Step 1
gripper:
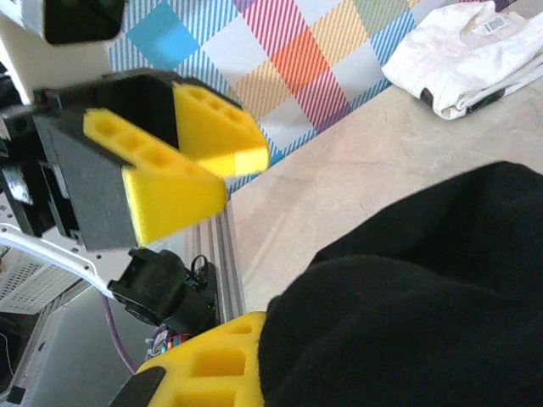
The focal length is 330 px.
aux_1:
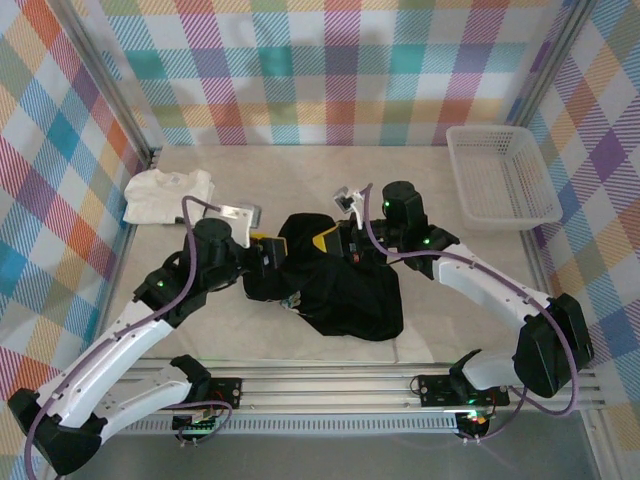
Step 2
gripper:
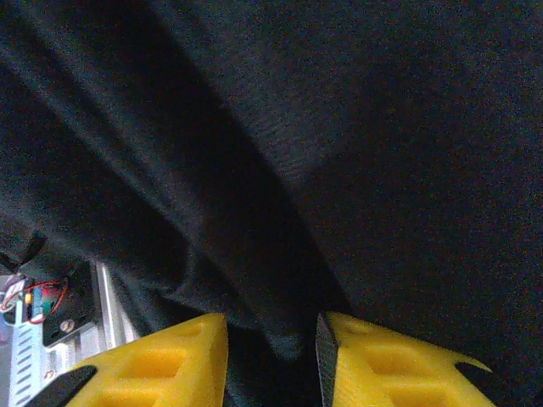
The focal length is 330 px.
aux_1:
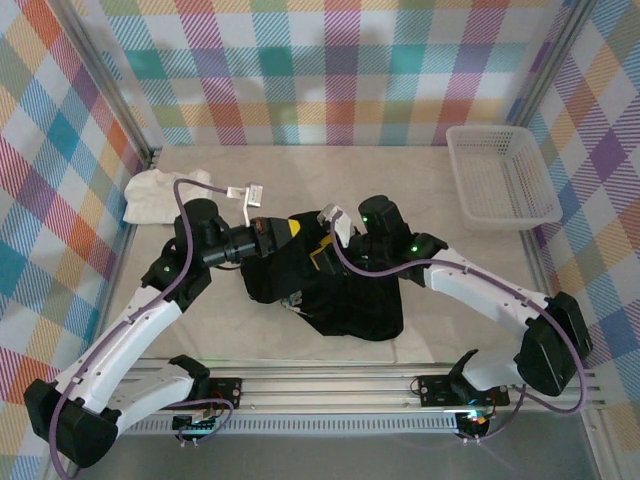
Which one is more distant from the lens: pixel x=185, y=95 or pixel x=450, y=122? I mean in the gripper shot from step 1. Pixel x=450, y=122 is the farther one.
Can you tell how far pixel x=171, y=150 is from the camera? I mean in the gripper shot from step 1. 133 millimeters or so.
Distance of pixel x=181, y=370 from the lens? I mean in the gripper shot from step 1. It's about 63 millimeters away.
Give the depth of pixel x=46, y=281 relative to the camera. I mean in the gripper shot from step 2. It's about 395 millimeters away.
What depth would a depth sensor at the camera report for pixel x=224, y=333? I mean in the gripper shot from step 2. It's roughly 86 millimeters from the lens.
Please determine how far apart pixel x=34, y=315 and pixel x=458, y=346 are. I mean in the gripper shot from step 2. ~465 millimeters
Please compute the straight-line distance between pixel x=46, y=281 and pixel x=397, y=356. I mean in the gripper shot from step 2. Just about 442 millimeters.
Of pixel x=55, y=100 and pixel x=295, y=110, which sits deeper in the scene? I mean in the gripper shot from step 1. Probably pixel x=295, y=110.
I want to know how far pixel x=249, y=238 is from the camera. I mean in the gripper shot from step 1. It's about 568 millimeters away.
